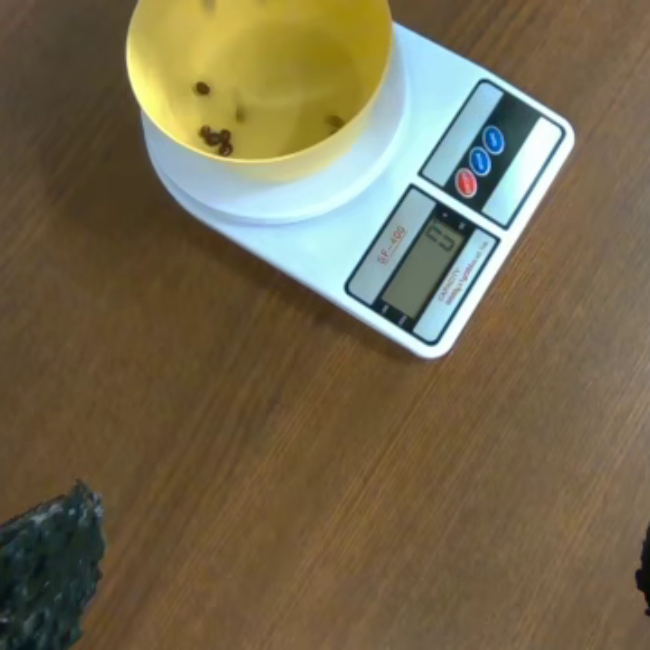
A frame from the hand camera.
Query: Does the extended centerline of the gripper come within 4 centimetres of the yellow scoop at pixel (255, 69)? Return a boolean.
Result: false
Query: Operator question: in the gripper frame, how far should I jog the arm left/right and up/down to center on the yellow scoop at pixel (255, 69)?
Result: left by 6.6 centimetres and up by 5.9 centimetres
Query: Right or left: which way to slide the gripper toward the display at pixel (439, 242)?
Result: right
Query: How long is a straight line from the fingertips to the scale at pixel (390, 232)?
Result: 22.5 centimetres
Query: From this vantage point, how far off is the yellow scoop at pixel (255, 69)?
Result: 30.4 centimetres
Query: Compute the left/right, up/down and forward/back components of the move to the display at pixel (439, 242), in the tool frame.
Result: right by 3.0 centimetres, down by 2.3 centimetres and forward by 22.2 centimetres
